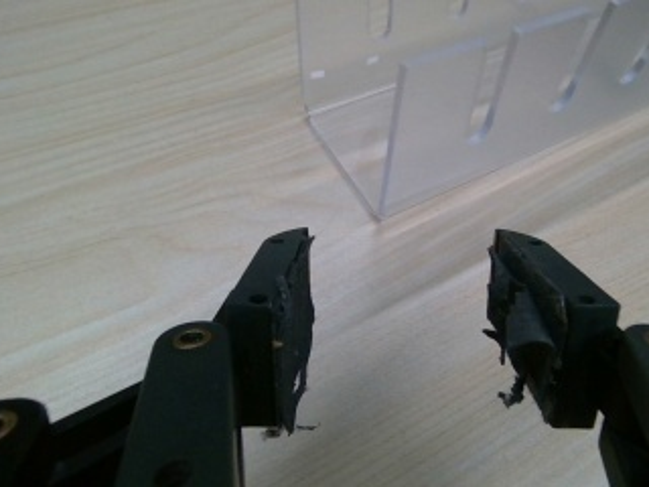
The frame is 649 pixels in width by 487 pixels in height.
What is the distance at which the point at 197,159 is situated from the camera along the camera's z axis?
19.3 centimetres

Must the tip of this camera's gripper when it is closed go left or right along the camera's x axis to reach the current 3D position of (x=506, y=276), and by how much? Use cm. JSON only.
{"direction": "right", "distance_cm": 2.0}

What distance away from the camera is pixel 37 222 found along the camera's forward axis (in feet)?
0.579

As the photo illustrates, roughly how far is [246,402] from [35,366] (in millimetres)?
104

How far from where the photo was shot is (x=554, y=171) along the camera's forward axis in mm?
187

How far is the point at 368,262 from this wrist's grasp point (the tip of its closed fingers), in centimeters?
5.2

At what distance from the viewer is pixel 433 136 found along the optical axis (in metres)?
0.141

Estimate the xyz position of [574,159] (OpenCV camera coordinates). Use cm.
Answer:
(11.4, -3.9, 19.1)

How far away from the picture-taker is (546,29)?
125 millimetres

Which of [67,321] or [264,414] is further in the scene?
[67,321]

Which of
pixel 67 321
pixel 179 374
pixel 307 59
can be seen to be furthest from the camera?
pixel 307 59

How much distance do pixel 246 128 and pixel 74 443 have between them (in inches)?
6.23

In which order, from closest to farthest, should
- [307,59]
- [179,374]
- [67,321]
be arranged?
[179,374]
[67,321]
[307,59]

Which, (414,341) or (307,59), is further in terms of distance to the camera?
(307,59)

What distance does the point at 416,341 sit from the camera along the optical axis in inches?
5.80

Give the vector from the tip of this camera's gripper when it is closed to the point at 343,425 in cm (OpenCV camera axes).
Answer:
(-1.4, 4.8, 2.2)

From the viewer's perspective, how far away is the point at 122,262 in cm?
16.6

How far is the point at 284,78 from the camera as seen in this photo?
0.726 feet

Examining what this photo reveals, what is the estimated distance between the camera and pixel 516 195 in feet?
0.590

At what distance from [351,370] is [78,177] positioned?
0.136 m

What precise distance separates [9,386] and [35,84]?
0.147 metres

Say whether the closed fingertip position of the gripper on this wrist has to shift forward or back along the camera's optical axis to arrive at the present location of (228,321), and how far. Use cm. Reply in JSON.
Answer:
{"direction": "back", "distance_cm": 3.7}

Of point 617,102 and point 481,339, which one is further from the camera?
point 617,102

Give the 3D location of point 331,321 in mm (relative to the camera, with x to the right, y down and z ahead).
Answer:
(3, 27, 152)

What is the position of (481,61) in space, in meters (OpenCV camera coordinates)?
(0.045, -0.052, 0.123)

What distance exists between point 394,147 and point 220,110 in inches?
4.15

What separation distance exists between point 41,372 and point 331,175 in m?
0.122
